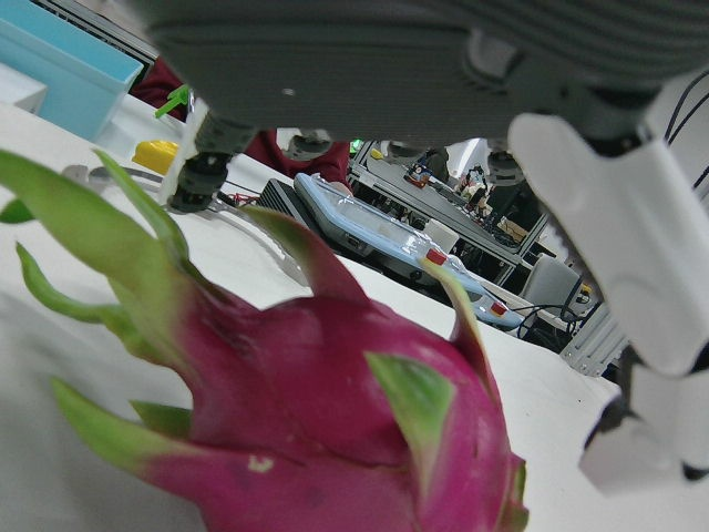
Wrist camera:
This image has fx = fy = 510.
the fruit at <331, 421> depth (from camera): 13.8 cm
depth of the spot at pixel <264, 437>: 13.9 cm
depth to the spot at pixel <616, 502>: 40.6 cm
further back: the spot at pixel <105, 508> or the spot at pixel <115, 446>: The spot at pixel <105, 508>
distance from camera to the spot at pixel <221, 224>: 45.1 cm
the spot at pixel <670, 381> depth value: 7.5 cm
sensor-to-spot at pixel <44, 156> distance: 37.3 cm
